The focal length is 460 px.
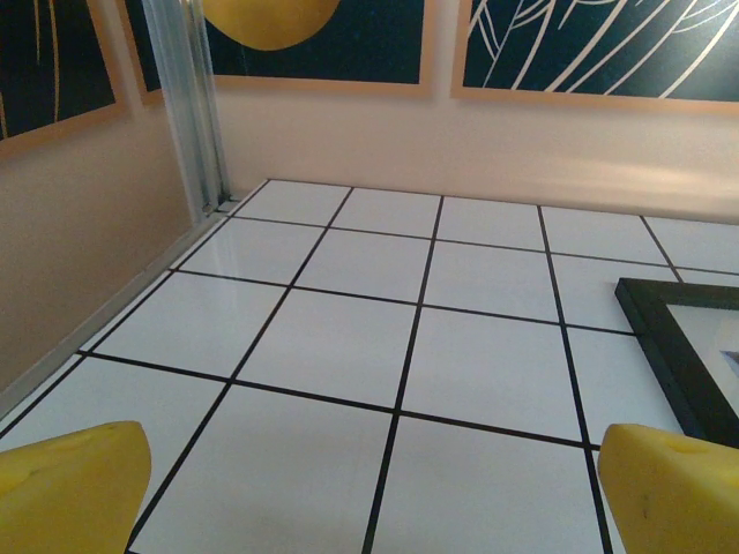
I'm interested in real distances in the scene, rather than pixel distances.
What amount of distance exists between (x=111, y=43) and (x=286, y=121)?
17.0cm

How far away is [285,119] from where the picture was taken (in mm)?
486

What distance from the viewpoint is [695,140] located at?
41.3 cm

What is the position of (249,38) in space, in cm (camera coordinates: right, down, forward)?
(-11.6, -23.9, 44.9)

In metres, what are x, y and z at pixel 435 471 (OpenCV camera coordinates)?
(0.033, 0.093, 0.221)

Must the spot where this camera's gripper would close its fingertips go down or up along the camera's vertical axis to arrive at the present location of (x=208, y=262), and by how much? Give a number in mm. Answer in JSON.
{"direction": "up", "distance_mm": 48}

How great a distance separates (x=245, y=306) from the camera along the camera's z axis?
32.9 centimetres

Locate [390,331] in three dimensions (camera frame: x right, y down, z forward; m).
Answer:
(0.016, 0.035, 0.307)

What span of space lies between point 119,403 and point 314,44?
1.186 ft

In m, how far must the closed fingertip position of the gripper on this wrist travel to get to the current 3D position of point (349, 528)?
0.128

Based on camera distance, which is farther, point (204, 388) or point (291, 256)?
point (291, 256)

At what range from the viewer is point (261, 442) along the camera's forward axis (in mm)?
233

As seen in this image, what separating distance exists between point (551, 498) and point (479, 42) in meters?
0.374

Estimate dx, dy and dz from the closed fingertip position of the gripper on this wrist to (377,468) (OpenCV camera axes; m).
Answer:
(0.003, 0.057, 0.128)

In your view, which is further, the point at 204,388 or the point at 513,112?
the point at 513,112

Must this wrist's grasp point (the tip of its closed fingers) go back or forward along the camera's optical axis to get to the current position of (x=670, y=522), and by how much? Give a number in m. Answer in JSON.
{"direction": "back", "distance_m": 0.020}

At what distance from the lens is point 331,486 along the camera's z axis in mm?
213

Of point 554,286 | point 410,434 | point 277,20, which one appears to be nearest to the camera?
point 410,434

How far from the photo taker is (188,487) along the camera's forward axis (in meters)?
0.212

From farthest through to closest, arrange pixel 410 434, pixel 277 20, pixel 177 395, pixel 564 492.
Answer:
pixel 277 20 > pixel 177 395 > pixel 410 434 > pixel 564 492

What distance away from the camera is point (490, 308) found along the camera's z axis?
328 mm

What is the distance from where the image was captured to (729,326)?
12.31 inches

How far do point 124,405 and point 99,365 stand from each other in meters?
0.042

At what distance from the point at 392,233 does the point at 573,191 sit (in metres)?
0.197

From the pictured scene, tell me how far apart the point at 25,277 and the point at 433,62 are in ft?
1.248

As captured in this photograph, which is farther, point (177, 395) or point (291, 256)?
point (291, 256)

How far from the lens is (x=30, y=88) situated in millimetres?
316
